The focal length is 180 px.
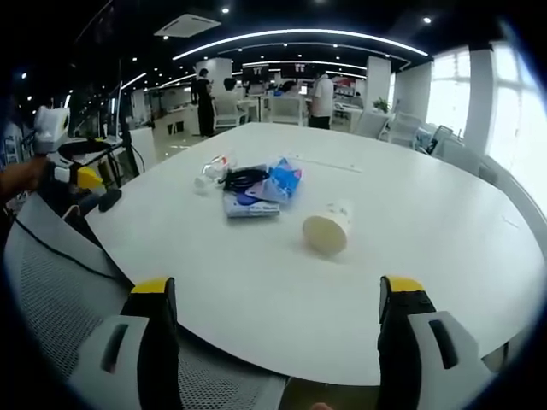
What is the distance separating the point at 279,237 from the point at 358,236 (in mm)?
149

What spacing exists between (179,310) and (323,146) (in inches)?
30.32

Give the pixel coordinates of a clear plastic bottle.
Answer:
(214, 167)

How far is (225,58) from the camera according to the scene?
4.65 meters

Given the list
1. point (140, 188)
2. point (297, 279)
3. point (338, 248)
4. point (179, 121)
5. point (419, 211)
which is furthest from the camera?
point (179, 121)

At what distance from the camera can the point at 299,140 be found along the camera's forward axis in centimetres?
81.7

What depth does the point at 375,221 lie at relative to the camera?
344mm

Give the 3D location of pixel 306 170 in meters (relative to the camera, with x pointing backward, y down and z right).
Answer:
(-0.541, -0.096, 0.092)

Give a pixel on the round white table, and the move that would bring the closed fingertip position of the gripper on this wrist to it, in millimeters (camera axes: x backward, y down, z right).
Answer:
[410, 256], offset (-130, 48, 240)

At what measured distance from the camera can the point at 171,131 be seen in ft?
14.37

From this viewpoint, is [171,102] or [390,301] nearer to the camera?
[390,301]

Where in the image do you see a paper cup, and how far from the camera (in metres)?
(326,228), 0.264 metres

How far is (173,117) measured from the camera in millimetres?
4445

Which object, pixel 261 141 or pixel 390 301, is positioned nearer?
pixel 390 301

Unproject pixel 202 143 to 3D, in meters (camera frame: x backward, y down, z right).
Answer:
(-0.789, -0.279, -0.353)

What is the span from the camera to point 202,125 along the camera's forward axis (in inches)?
138.16

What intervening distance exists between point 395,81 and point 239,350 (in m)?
7.12

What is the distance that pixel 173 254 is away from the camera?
267 millimetres

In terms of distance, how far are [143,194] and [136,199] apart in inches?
1.17

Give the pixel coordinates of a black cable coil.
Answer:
(246, 177)

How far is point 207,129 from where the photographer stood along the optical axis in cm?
353.7
